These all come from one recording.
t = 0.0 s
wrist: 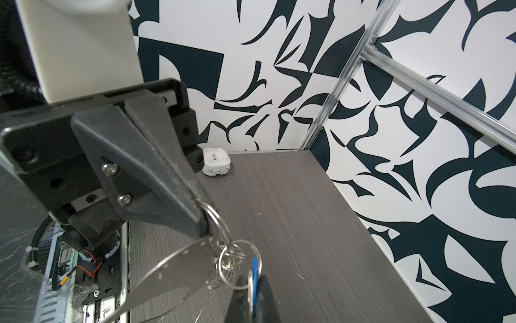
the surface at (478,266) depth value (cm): 50.2
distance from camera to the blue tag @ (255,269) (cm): 8.7
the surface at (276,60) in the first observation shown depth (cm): 64.6
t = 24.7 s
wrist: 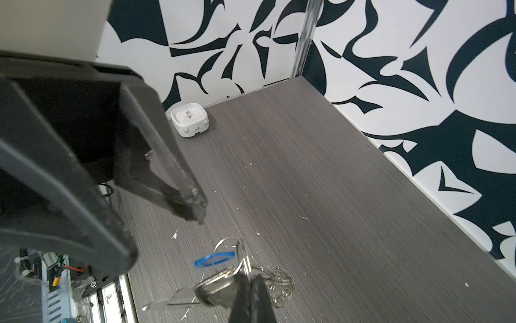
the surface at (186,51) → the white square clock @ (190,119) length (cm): 18.1
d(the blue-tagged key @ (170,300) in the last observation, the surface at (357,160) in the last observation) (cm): 56.3
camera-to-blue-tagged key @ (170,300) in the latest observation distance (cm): 35.3
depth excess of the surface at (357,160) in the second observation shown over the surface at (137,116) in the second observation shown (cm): 48.4
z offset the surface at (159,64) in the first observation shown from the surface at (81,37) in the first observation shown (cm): 42.3
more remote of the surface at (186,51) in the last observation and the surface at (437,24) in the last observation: surface at (186,51) in the last observation
